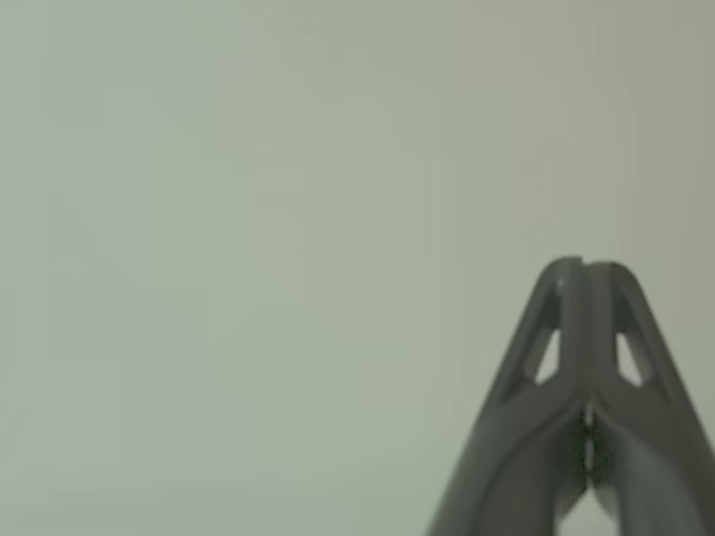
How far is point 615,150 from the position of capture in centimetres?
65.5

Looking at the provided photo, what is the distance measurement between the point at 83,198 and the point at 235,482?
35.0 cm

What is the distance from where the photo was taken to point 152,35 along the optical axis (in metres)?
0.664

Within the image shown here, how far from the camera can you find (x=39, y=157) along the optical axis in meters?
0.732

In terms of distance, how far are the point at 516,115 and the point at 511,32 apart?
0.072m

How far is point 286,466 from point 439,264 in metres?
0.301

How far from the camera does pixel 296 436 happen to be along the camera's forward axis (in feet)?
2.847

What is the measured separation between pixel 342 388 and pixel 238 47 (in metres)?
0.354

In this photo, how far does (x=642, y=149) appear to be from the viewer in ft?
2.136

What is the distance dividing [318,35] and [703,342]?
0.473 metres

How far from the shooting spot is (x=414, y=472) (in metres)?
0.879

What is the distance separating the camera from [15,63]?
0.691 metres

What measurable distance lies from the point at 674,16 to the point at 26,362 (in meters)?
0.686

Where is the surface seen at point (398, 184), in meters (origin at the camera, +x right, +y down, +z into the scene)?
(0.037, -0.074, 0.704)

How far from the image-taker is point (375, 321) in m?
0.783

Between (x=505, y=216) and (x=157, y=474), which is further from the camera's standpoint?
(x=157, y=474)

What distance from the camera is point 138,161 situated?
0.723 meters

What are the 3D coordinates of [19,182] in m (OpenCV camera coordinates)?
(-0.278, -0.074, 0.747)

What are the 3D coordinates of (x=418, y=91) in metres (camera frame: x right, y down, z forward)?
(0.051, -0.148, 0.658)
